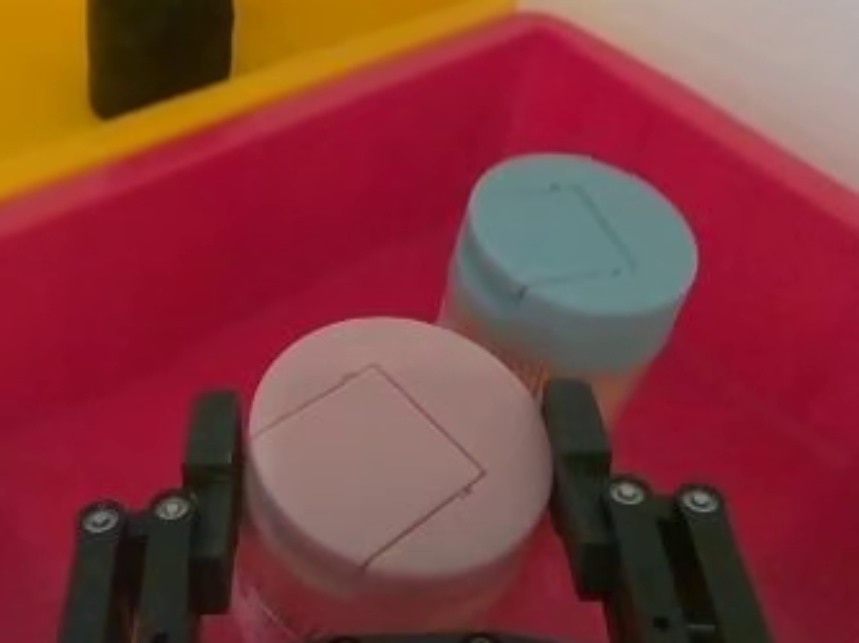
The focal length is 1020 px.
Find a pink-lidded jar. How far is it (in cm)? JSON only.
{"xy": [399, 451], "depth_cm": 16.0}
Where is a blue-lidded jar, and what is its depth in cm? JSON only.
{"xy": [577, 261], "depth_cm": 20.6}
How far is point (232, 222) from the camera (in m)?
0.257
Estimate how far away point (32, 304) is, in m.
0.225
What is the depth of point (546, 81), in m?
0.307
